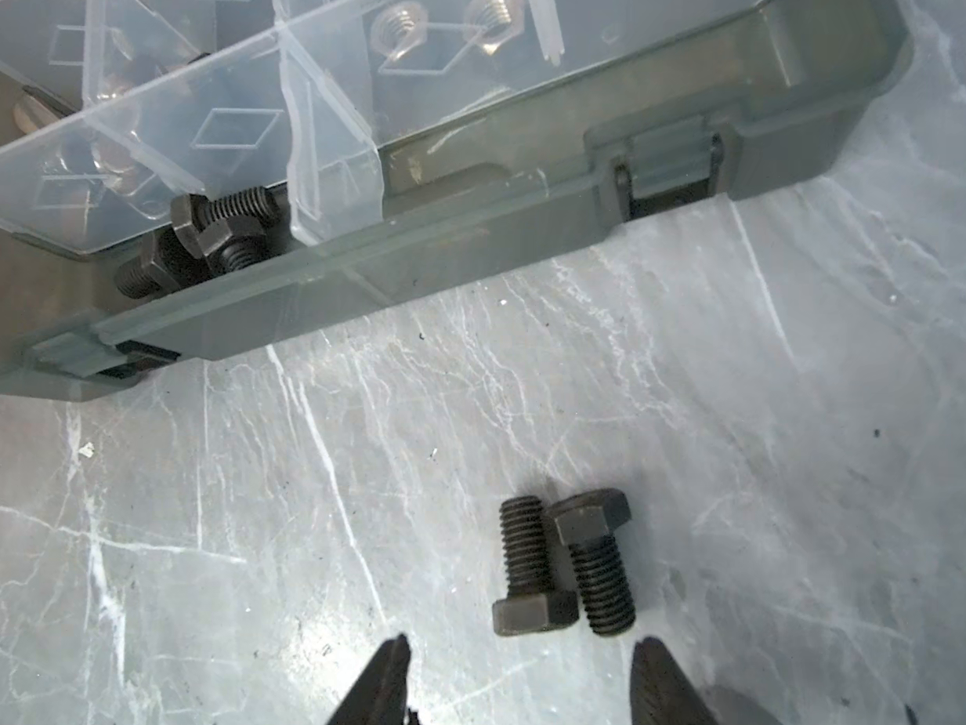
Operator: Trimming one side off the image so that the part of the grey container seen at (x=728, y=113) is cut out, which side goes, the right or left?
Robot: right
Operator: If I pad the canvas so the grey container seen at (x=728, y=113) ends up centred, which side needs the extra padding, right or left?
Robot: right
